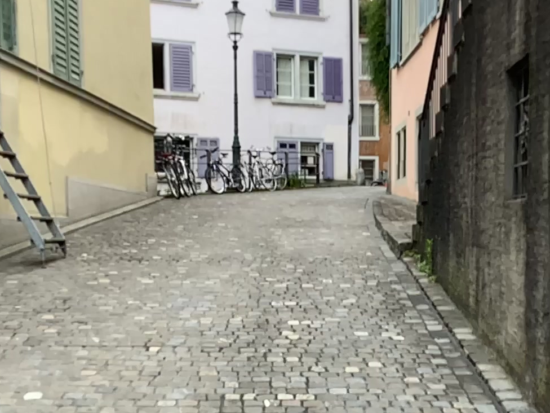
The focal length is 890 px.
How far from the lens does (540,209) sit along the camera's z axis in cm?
423

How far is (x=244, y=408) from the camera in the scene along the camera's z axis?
447 centimetres

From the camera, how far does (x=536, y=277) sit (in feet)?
14.1

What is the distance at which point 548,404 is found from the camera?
159 inches

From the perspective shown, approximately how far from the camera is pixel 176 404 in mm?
4543

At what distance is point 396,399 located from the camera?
4.61 meters

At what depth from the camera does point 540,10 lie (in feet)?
14.2
